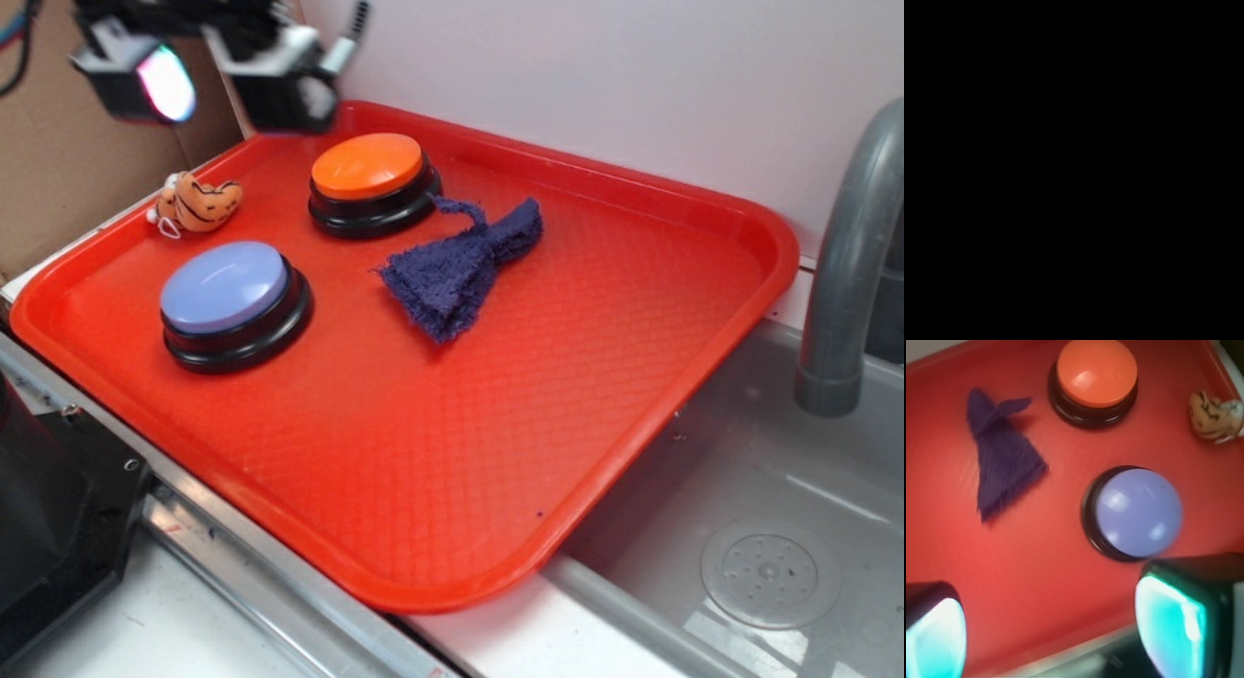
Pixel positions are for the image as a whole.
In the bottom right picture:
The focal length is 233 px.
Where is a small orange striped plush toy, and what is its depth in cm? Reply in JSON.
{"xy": [1216, 416], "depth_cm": 20.2}
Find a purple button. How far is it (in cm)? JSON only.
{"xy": [1138, 512], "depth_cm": 18.6}
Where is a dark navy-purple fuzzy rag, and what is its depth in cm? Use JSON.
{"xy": [1003, 459], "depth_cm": 20.8}
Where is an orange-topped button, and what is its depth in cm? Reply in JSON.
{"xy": [1095, 376], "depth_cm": 19.0}
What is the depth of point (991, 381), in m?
0.22
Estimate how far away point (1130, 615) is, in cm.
20.4
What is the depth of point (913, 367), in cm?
20.6
